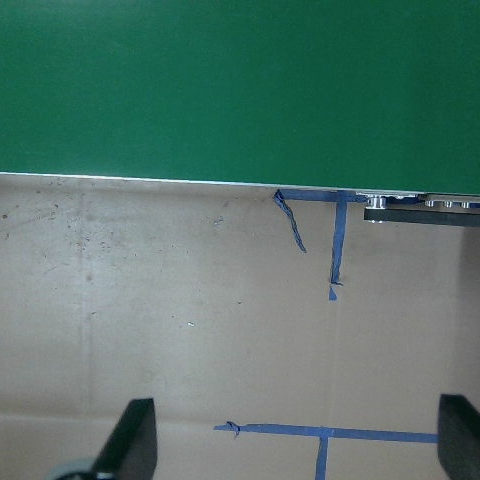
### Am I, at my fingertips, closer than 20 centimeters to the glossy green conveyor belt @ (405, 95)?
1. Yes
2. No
2

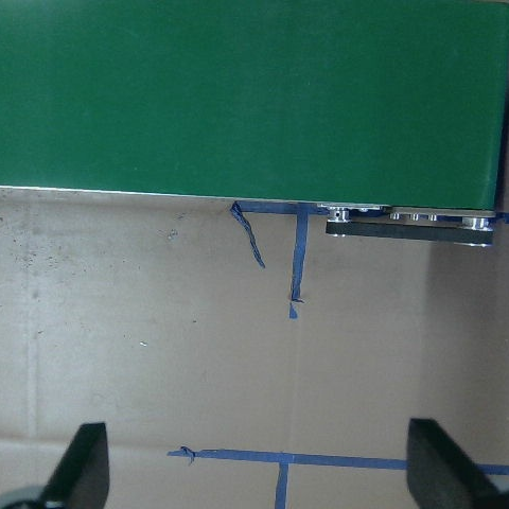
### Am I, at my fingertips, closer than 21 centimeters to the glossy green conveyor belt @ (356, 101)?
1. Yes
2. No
2

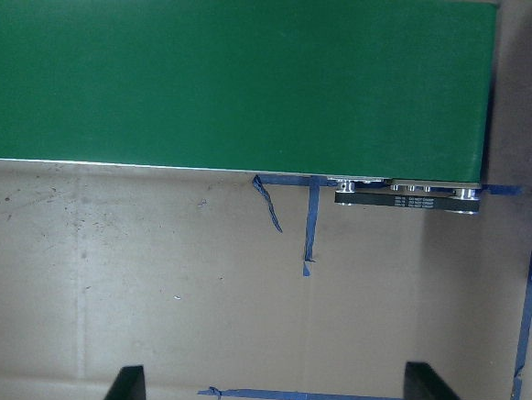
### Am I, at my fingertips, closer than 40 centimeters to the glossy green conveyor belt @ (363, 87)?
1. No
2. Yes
2

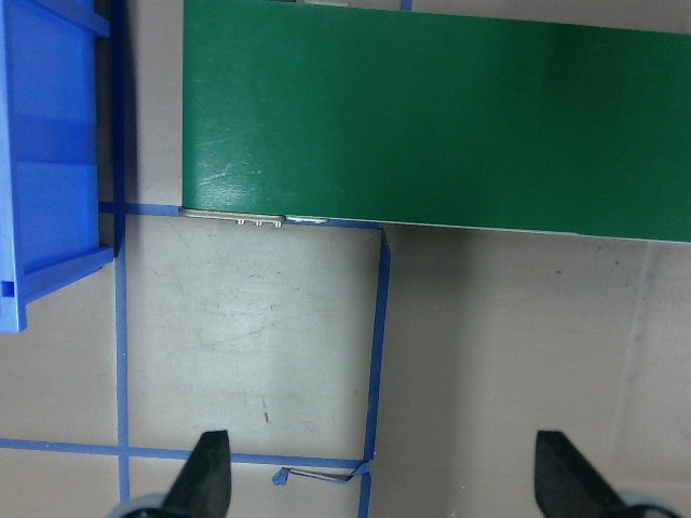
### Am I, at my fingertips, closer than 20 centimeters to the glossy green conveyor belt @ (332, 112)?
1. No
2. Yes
1

